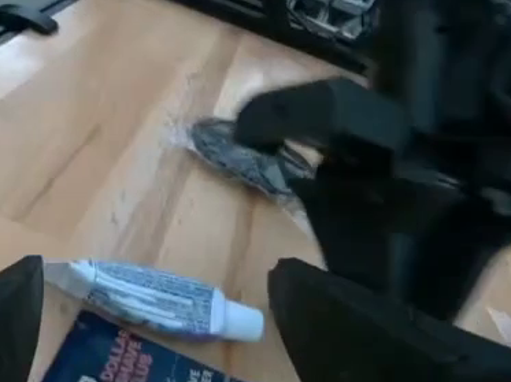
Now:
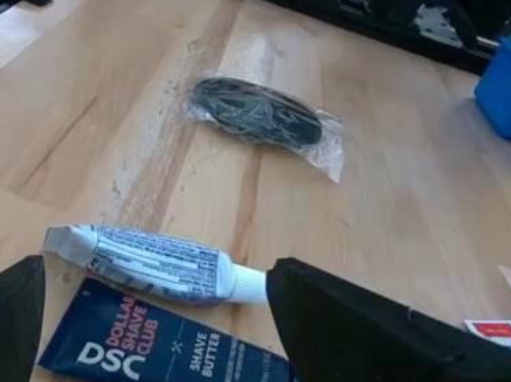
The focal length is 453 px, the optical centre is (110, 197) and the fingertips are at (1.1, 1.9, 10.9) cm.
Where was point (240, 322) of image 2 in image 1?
[233, 360]
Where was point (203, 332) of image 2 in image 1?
[196, 369]
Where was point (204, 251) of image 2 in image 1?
[199, 287]
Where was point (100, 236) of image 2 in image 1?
[98, 271]
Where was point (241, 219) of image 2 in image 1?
[235, 259]
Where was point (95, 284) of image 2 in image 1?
[91, 316]
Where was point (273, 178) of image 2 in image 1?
[266, 216]
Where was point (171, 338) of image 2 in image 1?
[165, 375]
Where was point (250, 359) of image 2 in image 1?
out of view
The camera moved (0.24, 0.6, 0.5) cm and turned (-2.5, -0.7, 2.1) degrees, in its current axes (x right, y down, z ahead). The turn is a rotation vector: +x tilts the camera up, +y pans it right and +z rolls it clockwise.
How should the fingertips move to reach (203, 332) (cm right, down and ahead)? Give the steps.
Match in image 1: (196, 369)
Lens distortion: small, but there's too little parallax to triangulate reliably
Depth ≈ 16.2 cm
Right of the camera = (x − centre x) × depth / focal length = (203 − 110) × 16.2 / 453 = 3.3 cm
Down from the camera = (y − centre y) × depth / focal length = (332 − 197) × 16.2 / 453 = 4.8 cm
From the fingertips = (right, down, depth) − fingertips = (3.3, 4.8, 16.2) − (1.1, 1.9, 10.9) = (2.2, 2.9, 5.3) cm
Would closing now pinch that exact spot? no
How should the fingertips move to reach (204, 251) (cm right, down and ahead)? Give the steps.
Match in image 1: (199, 287)
Lens distortion: small
With the camera's turn undone = (199, 287) rotated by (2.5, 0.7, -2.1) degrees = (207, 263)
Disparity in y = 263 − 251 = 12 px
Pixels from centre = 263 − 197 = 66 px
Depth = (focal length × move down − pixels from centre × move ahead) / disparity = (453 × 0.6 − 66 × 0.5) / 12 = (271.8 − 33) / 12 = 238.8 / 12 = 19.9 cm
Right of the camera = (x − centre x) × depth / focal length = (204 − 110) × 19.9 / 453 = 4.1 cm
Down from the camera = (y − centre y) × depth / focal length = (251 − 197) × 19.9 / 453 = 2.4 cm
From the fingertips = (right, down, depth) − fingertips = (4.1, 2.4, 19.9) − (1.1, 1.9, 10.9) = (3.0, 0.5, 9.0) cm
Would closing now pinch that exact spot? no
